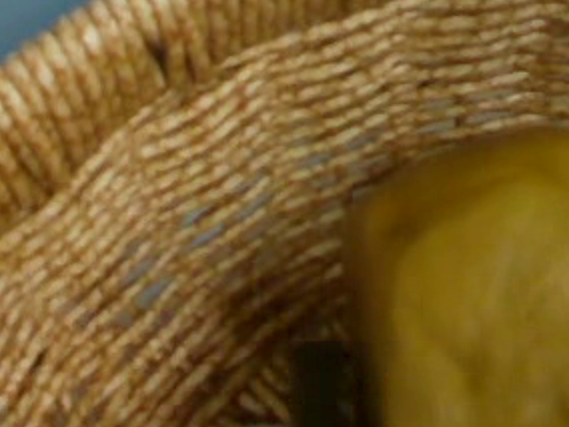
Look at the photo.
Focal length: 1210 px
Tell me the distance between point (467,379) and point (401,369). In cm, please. 0.8 cm.
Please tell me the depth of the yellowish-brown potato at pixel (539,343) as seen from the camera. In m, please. 0.147 m.
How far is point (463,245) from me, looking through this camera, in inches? 6.0 in.
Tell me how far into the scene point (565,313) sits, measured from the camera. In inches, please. 5.8 in.
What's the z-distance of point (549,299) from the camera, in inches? 5.8 in.
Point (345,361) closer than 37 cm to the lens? Yes.
